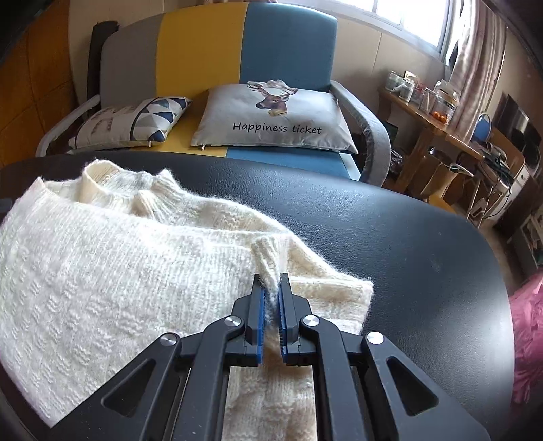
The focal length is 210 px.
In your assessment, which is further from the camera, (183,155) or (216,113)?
(216,113)

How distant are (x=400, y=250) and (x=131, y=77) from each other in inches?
44.59

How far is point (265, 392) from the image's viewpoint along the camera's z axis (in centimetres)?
9.5

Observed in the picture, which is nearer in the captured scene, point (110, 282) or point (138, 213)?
point (110, 282)

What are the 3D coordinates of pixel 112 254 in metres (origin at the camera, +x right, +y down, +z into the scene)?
(-0.128, 0.023, 0.136)

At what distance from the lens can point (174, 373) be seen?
5.5 centimetres

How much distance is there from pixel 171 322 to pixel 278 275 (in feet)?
0.252

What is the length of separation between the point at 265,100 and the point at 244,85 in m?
0.127

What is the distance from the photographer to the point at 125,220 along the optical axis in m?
0.162

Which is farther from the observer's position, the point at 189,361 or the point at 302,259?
the point at 302,259

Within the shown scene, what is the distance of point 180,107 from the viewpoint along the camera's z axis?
0.673 m

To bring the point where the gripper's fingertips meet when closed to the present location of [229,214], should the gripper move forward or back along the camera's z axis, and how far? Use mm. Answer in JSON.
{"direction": "forward", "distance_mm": 40}

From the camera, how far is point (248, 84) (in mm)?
636

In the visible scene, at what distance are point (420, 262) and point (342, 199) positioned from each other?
0.394 ft

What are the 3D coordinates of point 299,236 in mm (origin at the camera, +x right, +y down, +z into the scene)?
(30, 9, 195)

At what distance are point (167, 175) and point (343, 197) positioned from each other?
0.205m

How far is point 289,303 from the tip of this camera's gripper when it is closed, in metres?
0.038

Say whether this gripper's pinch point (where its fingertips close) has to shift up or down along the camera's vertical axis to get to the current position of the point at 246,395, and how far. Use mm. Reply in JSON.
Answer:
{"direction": "down", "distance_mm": 64}

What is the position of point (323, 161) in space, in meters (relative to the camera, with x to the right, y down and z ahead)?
(0.174, -0.203, 0.613)

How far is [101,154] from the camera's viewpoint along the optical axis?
267 mm

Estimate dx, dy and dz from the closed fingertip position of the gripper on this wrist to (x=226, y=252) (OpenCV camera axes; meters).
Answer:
(-0.030, -0.018, 0.016)

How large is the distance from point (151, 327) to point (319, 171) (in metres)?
0.566

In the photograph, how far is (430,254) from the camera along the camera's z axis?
0.196 metres

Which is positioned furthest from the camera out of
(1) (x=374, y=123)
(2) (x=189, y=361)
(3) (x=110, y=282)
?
(1) (x=374, y=123)

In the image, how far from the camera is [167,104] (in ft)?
2.044

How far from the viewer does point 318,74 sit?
0.670 metres

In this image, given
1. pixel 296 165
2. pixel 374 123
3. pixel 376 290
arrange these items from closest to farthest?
pixel 376 290, pixel 374 123, pixel 296 165
